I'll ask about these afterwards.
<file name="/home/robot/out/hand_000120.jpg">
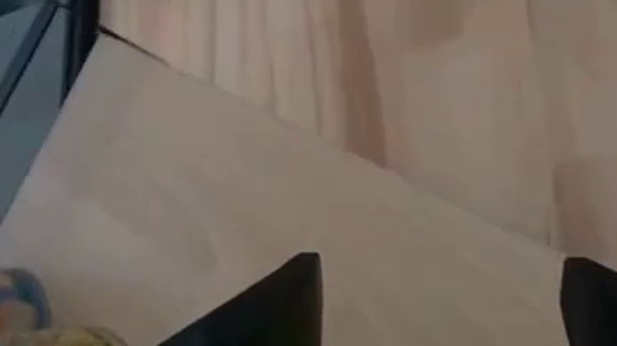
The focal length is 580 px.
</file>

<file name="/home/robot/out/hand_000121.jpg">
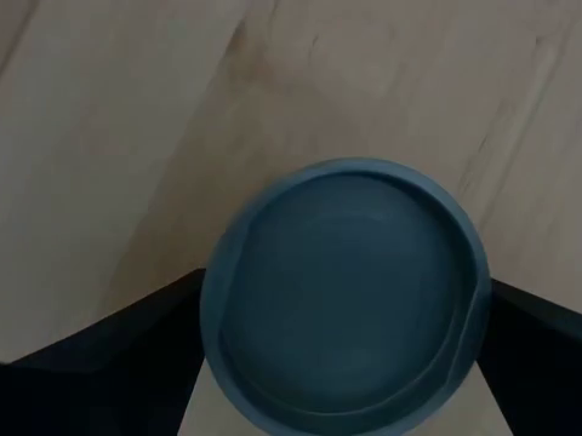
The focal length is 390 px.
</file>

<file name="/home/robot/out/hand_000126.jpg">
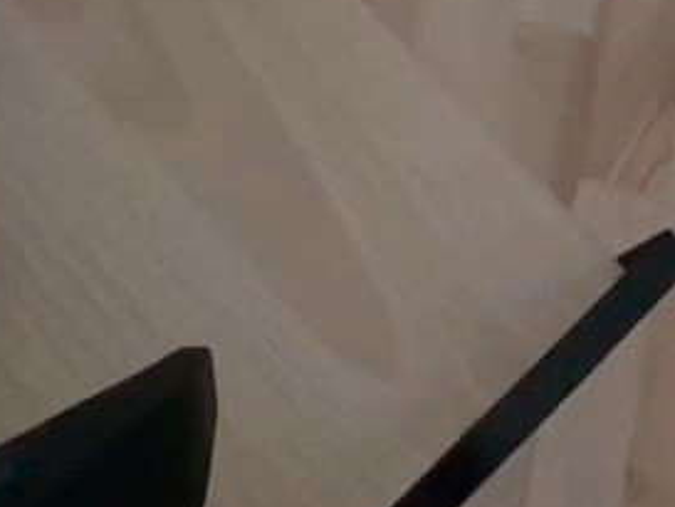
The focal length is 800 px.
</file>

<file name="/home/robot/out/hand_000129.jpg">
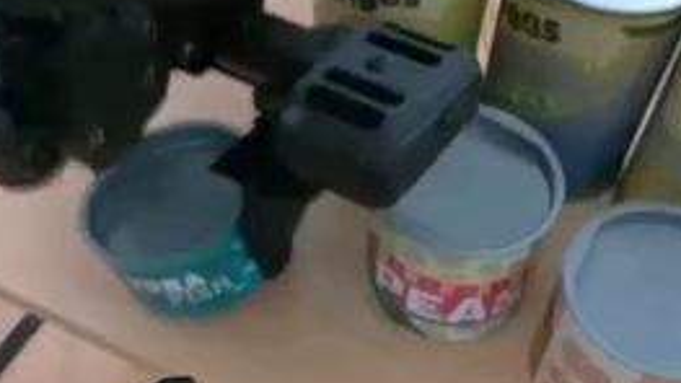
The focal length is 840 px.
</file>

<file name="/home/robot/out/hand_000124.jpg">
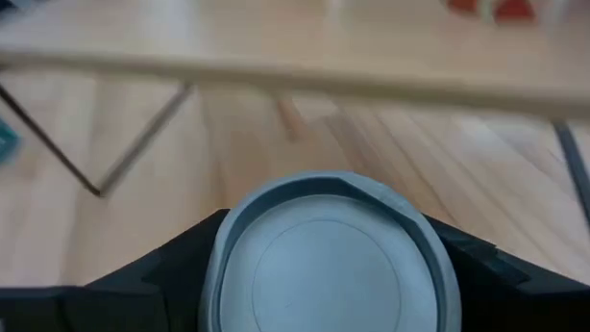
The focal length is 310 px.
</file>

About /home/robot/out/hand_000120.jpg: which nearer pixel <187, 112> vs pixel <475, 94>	Pixel <187, 112>.
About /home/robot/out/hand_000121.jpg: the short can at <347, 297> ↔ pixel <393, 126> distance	5 cm.
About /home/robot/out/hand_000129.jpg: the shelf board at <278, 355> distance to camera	29 cm.
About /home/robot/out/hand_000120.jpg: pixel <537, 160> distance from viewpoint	34 cm.
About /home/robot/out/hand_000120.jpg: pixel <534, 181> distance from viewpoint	34 cm.
